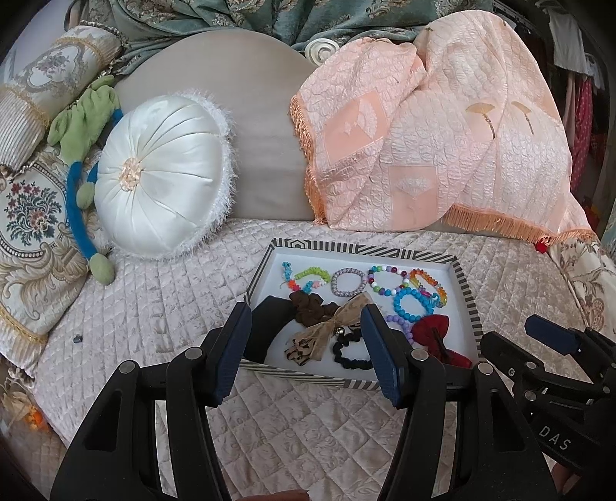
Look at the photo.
What is the depth value of the point at (x=206, y=360) (metres)?
0.074 metres
Depth of the point at (x=119, y=220) from the viewer (metres)?
0.388 metres
Judging from the image, how far is the point at (x=119, y=220) from the point at (x=158, y=84) (metres)?
0.378 metres
Given 0.3 metres, is the point at (x=111, y=187) nearer the camera than that?
no
